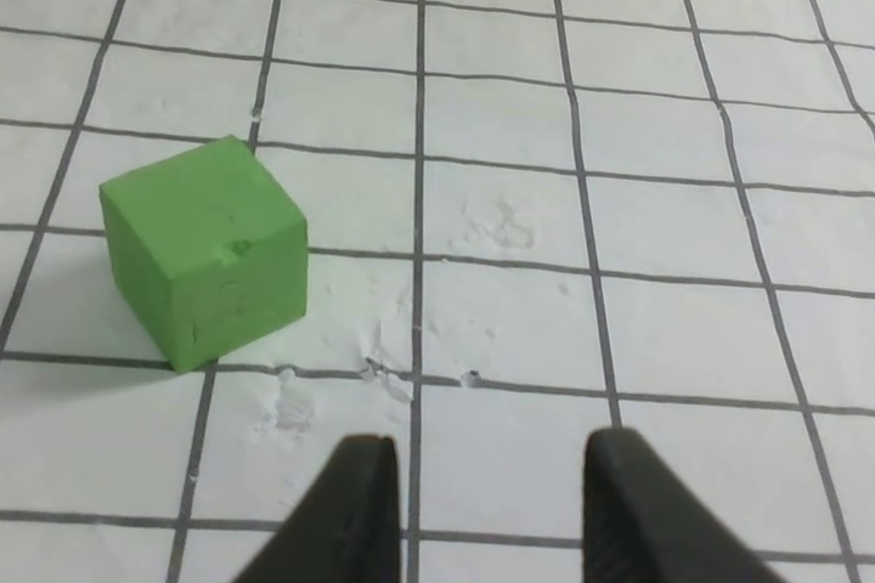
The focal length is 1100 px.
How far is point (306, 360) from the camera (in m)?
0.26
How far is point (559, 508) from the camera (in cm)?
24.0
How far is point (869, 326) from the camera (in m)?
0.29
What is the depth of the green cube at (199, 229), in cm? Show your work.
Physical size ≈ 4.6 cm
Edge pixels: (166, 159), (252, 339)
Size in the image = √((252 − 166)² + (339 − 159)²) = 199 px
Depth = focal length × physical size / size in the image = 1100 × 4.6 / 199 = 25.4 cm
